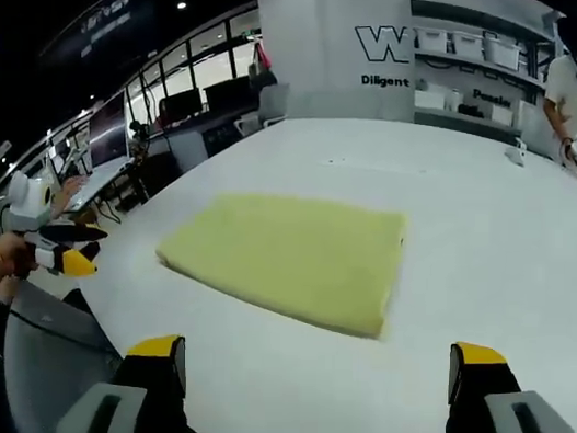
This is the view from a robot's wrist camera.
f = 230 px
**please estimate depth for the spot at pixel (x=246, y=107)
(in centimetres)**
243.9

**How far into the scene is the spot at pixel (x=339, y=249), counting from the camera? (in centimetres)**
30.9

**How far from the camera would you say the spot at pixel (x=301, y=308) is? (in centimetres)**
24.2

